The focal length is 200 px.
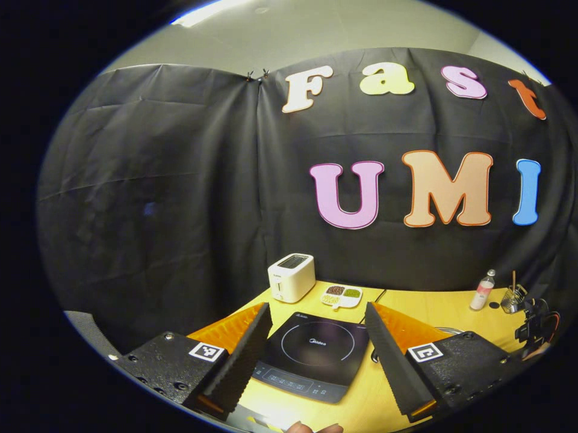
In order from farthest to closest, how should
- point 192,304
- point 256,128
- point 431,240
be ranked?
point 256,128, point 192,304, point 431,240

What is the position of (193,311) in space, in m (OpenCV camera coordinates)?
(-0.451, 0.472, 0.693)

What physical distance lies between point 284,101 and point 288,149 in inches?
11.99

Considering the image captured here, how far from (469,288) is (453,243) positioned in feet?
0.88

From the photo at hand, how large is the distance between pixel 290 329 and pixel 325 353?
148 mm

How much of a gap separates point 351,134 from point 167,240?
863mm

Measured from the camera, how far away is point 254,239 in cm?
97.3

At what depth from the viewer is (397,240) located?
649 millimetres

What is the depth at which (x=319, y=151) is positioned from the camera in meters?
0.76

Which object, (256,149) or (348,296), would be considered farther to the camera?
(256,149)

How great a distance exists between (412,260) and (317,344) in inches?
19.94

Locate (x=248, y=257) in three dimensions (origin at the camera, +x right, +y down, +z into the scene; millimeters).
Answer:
(-209, 229, 937)

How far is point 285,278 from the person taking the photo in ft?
2.15

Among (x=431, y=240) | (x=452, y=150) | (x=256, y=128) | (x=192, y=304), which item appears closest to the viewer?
(x=452, y=150)

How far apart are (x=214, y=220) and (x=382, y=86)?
0.95 metres

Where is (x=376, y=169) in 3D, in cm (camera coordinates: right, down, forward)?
(31.8, -20.3, 63.9)

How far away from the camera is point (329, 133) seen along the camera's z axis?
71.8cm

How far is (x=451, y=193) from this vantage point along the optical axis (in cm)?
48.6

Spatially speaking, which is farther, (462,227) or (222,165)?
(222,165)

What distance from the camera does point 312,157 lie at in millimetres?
789

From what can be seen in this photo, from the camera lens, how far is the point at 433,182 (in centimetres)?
52.1

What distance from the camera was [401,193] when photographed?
60.4 centimetres

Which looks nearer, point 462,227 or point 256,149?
point 462,227
